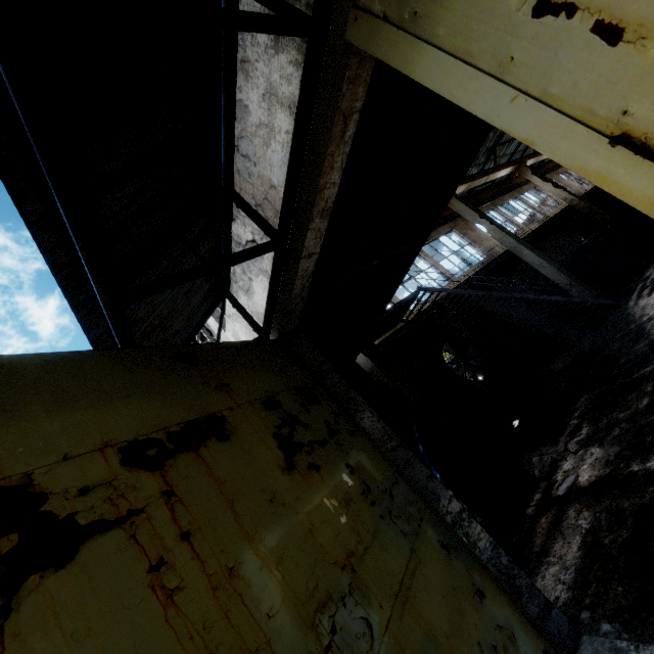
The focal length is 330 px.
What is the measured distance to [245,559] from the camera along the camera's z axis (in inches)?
65.1

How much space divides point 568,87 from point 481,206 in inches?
952

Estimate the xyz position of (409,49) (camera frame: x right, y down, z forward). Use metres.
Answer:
(0.39, -1.30, 1.54)

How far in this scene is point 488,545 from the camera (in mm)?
3076

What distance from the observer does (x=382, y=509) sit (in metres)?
2.65

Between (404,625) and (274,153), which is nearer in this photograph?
(404,625)

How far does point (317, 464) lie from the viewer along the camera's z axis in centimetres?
257

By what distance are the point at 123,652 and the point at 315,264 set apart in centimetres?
281

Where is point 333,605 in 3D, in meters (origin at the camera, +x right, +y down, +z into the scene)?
(0.04, 1.50, 1.76)

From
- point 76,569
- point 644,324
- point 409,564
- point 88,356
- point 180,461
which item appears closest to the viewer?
point 76,569

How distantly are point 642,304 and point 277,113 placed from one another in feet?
35.9

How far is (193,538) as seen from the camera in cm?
158

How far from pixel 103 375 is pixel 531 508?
5.96m

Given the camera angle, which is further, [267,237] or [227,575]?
[267,237]

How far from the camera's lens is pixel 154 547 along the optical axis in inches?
56.9

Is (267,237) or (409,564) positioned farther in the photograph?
(267,237)

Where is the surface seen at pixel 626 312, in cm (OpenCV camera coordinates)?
(849, -42, 926)

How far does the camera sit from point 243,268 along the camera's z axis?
374 centimetres

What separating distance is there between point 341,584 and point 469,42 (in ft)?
9.10

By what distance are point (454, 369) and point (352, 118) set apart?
38.6ft

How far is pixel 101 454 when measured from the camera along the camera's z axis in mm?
1604

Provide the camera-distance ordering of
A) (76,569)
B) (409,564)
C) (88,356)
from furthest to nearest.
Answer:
(409,564)
(88,356)
(76,569)

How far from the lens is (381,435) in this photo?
11.4 ft
